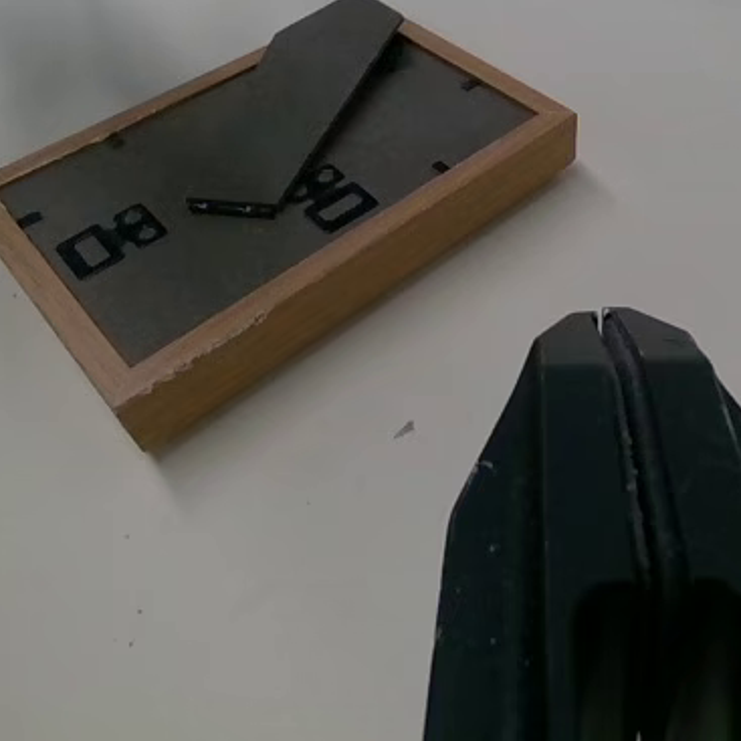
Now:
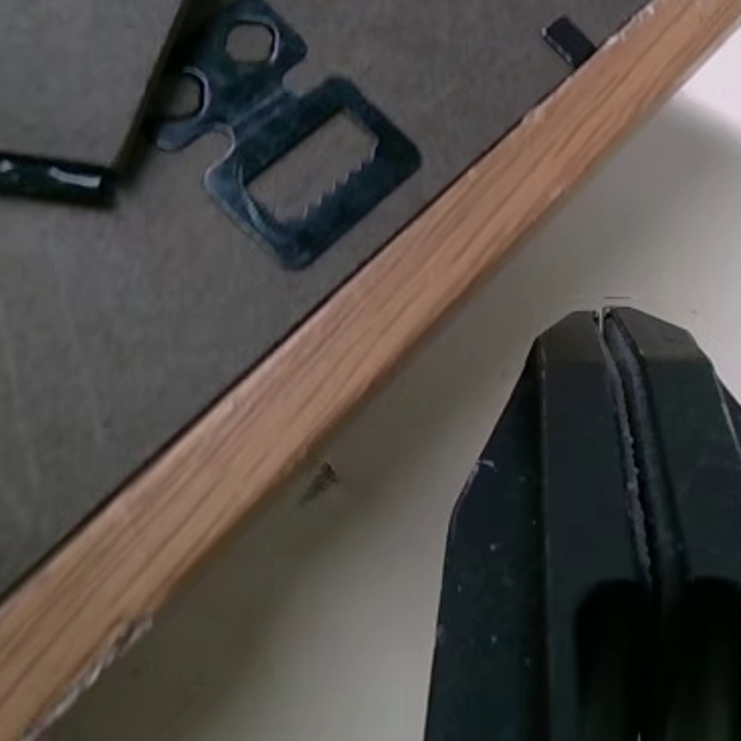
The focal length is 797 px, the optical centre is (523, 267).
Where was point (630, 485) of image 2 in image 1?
on the gripper
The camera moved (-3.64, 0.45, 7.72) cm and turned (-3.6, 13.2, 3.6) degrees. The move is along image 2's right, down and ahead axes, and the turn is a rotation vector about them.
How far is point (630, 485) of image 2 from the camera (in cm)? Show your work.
Same point in image 1: it moves with the camera, so can't triangulate
Estimated depth ~ 6.6 cm
